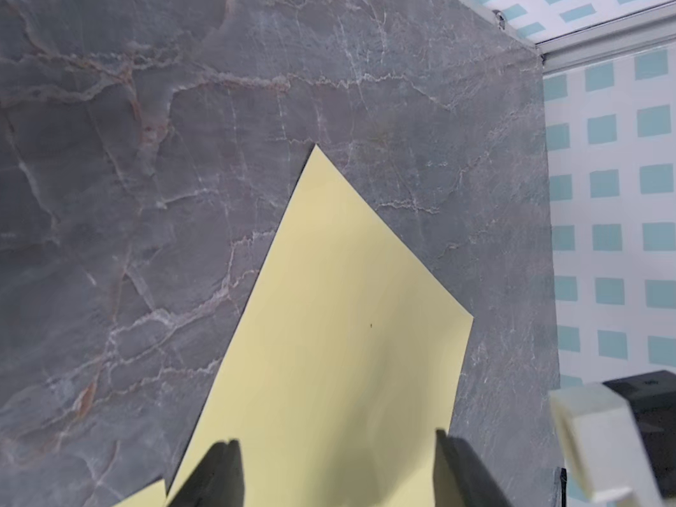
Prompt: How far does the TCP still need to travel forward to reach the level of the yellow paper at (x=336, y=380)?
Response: 3.6 inches

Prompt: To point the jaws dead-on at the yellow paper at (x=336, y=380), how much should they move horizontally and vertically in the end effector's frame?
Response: right: 0.1 inches and down: 2.7 inches

